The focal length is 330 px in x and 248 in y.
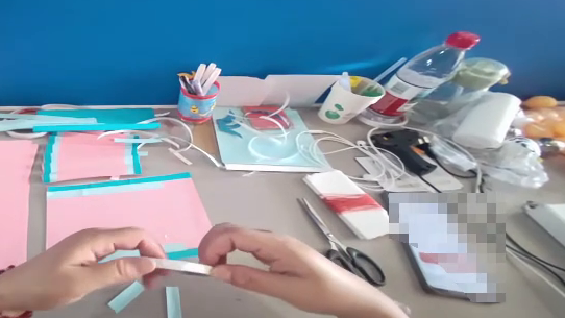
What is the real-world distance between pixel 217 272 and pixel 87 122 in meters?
0.37

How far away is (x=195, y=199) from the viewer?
47.6 centimetres

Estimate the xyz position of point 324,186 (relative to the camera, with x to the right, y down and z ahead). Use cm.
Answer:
(5.3, 4.9, 56.4)

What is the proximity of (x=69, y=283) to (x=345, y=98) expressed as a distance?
1.797 ft

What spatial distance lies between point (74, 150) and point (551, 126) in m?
0.84

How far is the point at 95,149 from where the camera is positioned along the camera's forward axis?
0.45 meters

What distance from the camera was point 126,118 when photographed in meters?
0.52

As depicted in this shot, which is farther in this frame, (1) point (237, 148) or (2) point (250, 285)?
(1) point (237, 148)

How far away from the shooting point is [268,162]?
21.99 inches

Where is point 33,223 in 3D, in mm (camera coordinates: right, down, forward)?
(-303, 122, 360)

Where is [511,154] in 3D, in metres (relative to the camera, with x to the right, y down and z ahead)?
(0.325, -0.023, 0.709)

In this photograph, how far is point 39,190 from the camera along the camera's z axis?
0.39m

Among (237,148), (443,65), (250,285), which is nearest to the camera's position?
(250,285)

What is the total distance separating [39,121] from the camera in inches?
17.02

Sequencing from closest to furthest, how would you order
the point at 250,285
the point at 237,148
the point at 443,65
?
the point at 250,285
the point at 237,148
the point at 443,65

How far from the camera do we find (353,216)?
540 mm

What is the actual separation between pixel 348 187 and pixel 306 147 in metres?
0.10

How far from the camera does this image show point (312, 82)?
627 mm

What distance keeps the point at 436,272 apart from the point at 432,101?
0.41 m

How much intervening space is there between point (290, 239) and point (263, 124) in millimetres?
345

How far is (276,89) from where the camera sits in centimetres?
60.9
